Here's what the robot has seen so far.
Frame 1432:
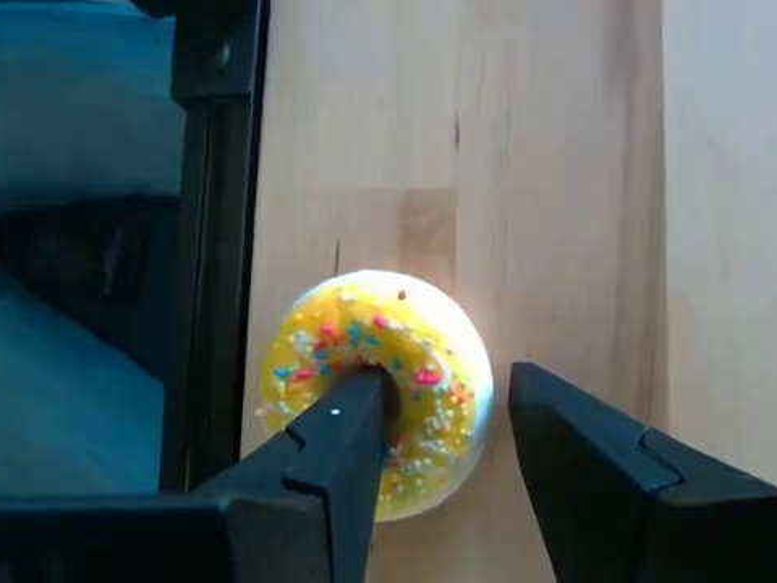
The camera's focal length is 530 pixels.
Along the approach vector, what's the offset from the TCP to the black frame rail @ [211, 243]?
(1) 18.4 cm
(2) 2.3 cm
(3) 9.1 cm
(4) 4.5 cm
(2)
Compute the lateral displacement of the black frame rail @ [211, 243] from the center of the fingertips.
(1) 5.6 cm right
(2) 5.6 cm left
(2)
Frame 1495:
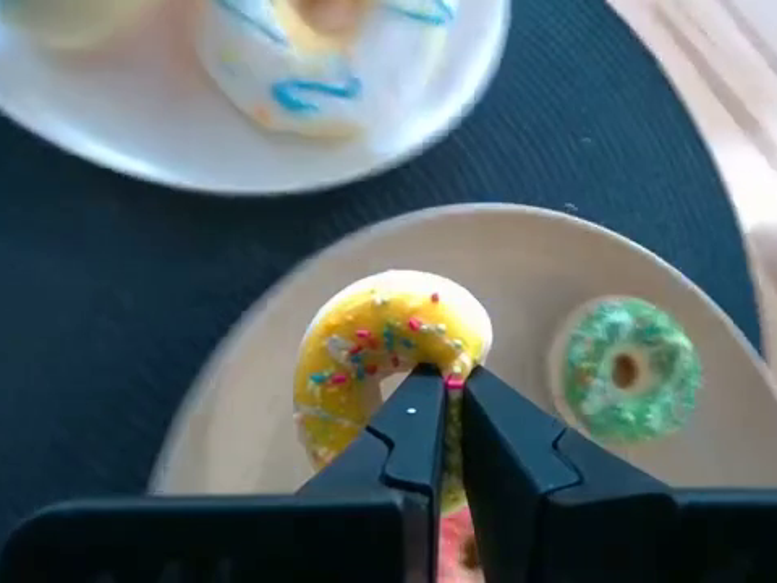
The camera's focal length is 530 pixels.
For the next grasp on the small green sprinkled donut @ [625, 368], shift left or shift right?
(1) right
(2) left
(1)
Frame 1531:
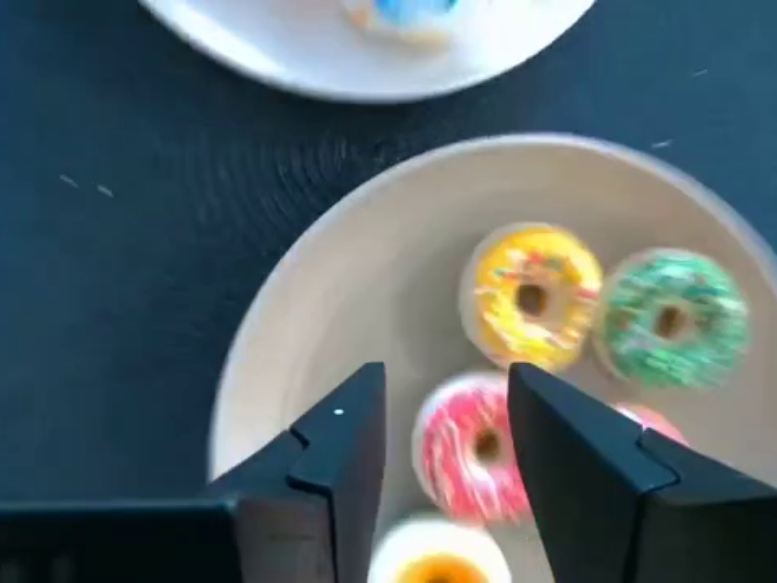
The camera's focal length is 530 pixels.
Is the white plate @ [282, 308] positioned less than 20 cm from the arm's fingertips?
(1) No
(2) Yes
(2)
